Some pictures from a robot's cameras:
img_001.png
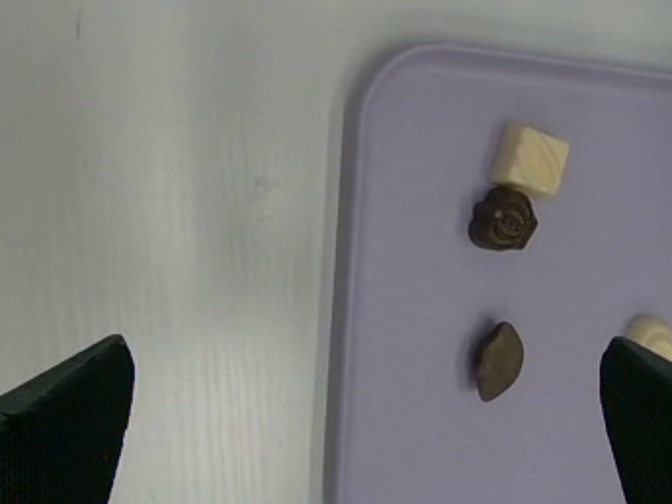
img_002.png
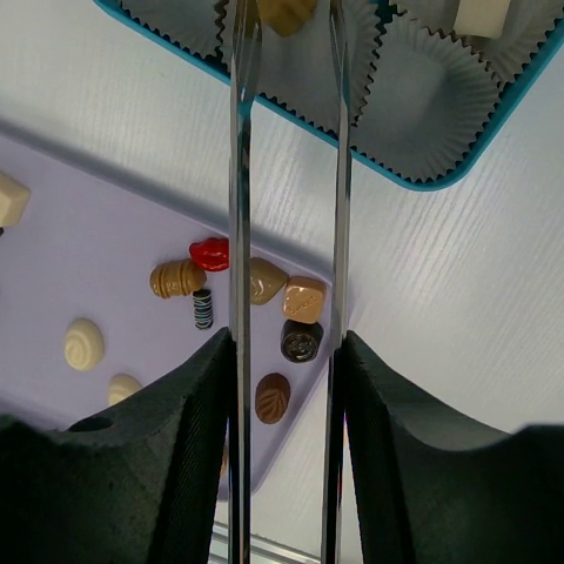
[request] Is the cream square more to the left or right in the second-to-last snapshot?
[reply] right
